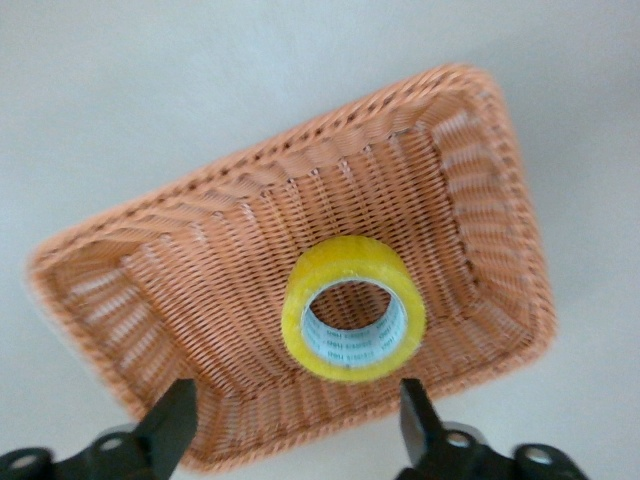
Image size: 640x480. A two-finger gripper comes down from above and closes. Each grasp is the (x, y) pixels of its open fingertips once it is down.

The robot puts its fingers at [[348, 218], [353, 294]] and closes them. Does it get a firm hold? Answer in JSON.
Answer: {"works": true}

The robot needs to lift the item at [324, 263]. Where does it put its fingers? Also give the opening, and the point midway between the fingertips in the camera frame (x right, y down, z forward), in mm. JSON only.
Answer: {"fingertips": [[379, 301], [428, 291]], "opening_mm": 41, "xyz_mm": [66, 43, 315]}

